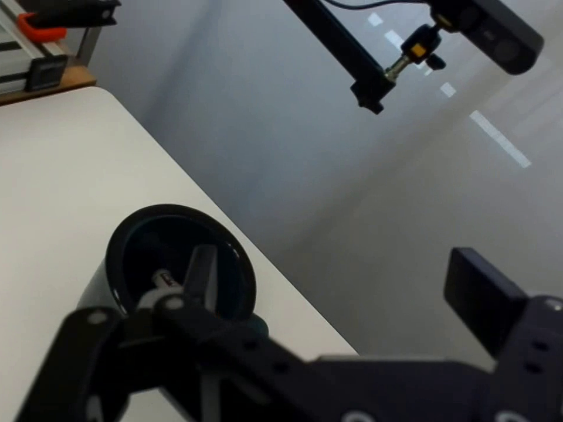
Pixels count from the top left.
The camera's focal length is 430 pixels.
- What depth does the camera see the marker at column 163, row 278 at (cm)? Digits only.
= 30.8
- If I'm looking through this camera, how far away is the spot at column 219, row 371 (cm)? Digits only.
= 8.9
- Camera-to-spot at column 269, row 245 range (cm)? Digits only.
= 125.8
